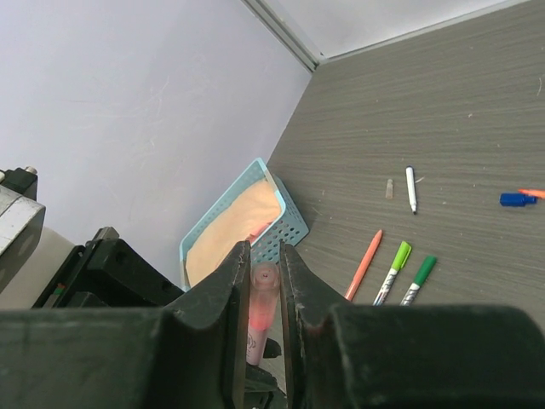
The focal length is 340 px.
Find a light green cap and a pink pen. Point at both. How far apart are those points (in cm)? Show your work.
Light green cap: at (404, 251), depth ≈ 45.8 cm
Pink pen: at (266, 273), depth ≈ 14.1 cm
Difference across the image ≈ 19.1 cm
Depth difference = 45.8 - 14.1 = 31.7 cm
Total distance = sqrt(difference across the image^2 + depth difference^2) = sqrt(19.1^2 + 31.7^2) = 37.0 cm
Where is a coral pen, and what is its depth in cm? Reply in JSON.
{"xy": [375, 242], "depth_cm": 49.9}
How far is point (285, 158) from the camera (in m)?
0.797
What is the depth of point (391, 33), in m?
0.743
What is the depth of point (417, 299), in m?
0.425
